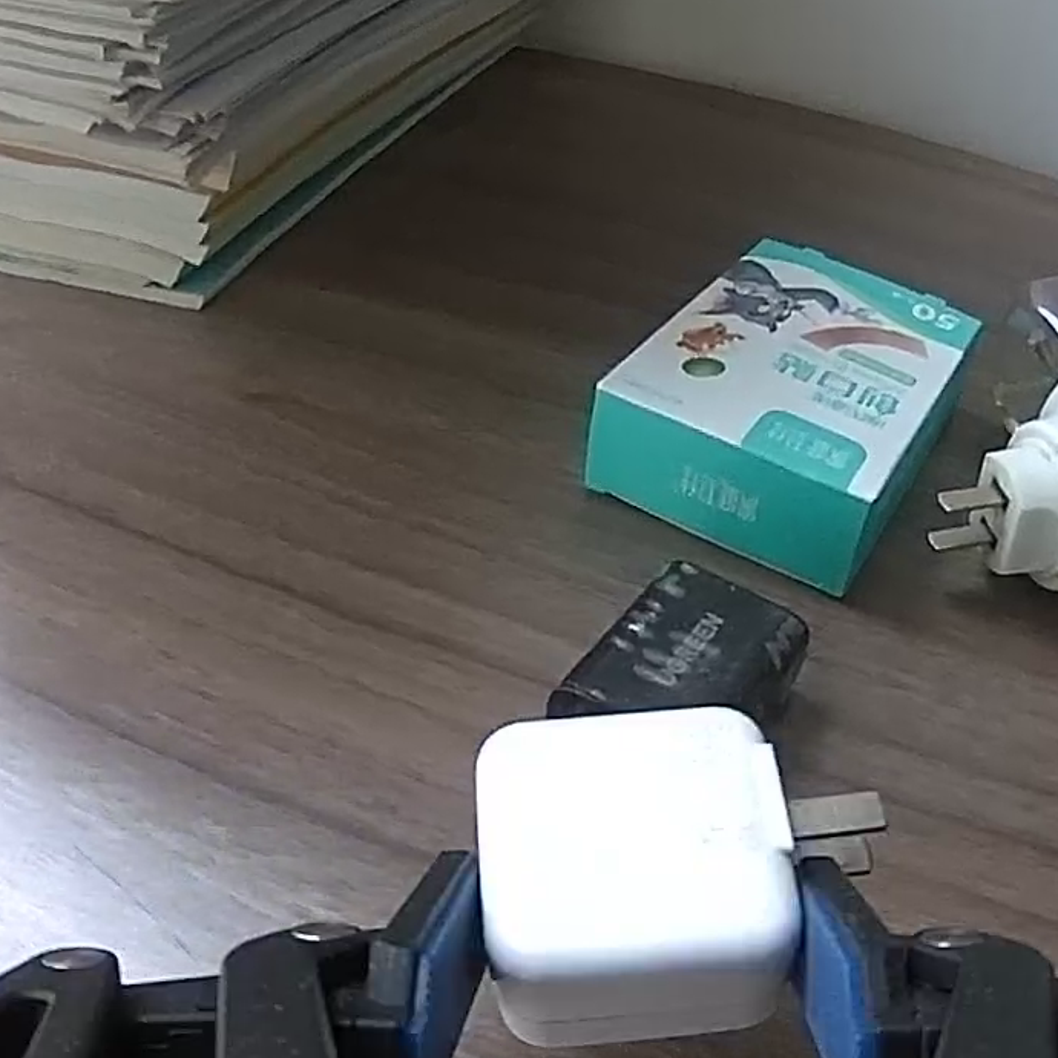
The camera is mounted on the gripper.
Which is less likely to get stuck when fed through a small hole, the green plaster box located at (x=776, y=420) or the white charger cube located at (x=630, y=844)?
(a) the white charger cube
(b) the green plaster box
a
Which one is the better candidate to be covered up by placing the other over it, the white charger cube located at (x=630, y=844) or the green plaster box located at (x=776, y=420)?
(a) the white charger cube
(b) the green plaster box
a
